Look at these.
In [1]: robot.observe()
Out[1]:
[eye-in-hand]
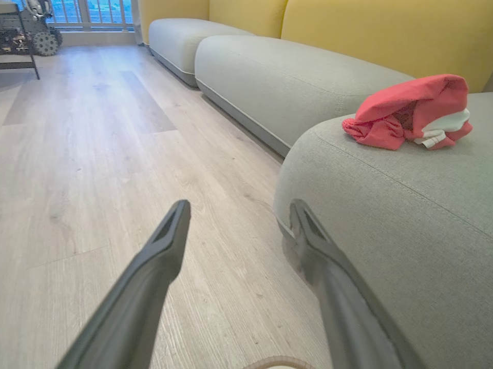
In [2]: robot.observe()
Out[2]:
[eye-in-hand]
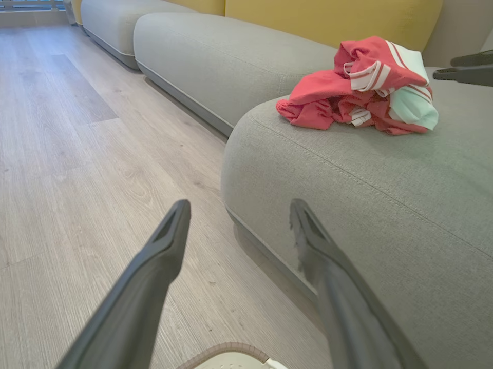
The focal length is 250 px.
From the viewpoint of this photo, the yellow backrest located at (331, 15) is 106.9 cm away.
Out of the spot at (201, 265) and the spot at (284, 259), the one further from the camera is the spot at (201, 265).
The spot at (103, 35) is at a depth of 168.9 cm.
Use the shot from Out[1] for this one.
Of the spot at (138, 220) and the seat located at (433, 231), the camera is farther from the spot at (138, 220).
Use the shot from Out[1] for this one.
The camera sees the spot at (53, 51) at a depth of 228.3 cm.
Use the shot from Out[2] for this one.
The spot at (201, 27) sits 107.6 cm from the camera.
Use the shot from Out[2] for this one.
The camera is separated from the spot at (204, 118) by 107.1 cm.
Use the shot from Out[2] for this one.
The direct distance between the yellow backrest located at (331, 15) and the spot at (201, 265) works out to 115.2 cm.
